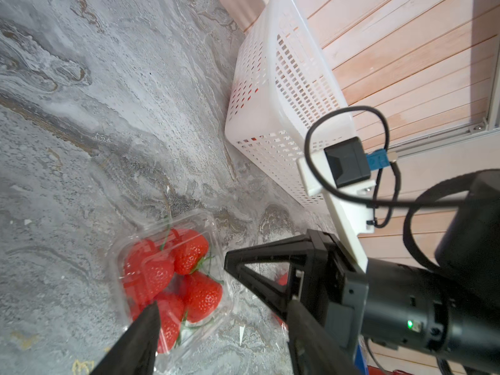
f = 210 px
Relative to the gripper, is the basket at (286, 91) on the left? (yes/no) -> no
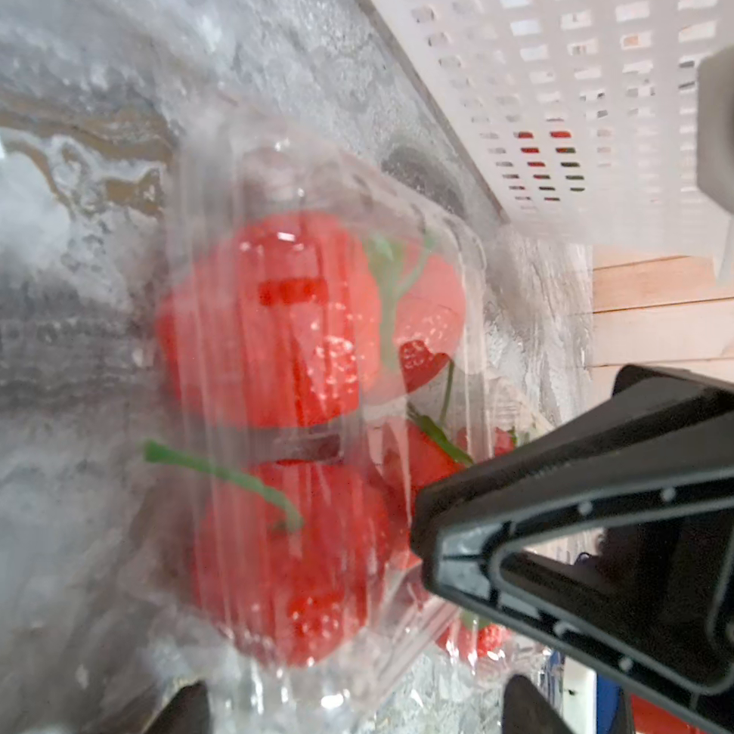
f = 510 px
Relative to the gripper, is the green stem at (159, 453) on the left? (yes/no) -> yes
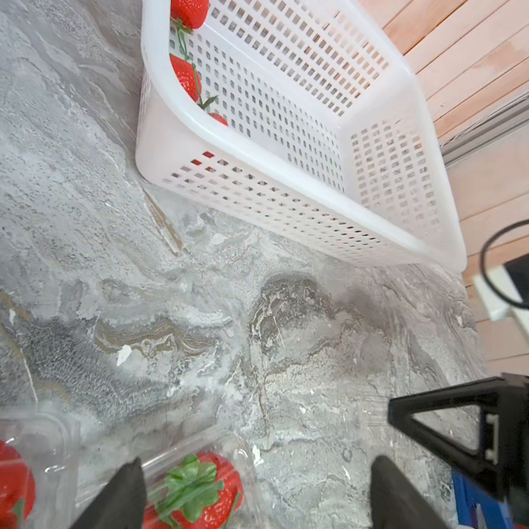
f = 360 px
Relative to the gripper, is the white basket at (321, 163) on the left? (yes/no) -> no
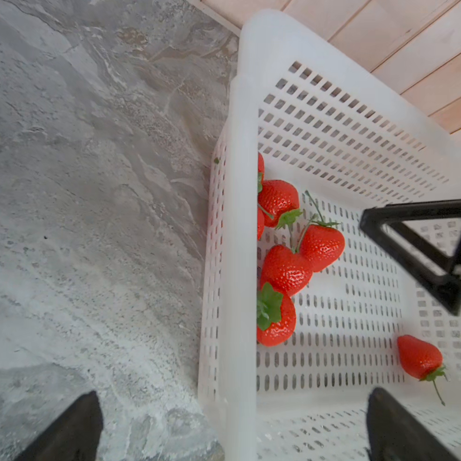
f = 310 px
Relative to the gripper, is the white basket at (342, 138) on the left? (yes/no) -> no
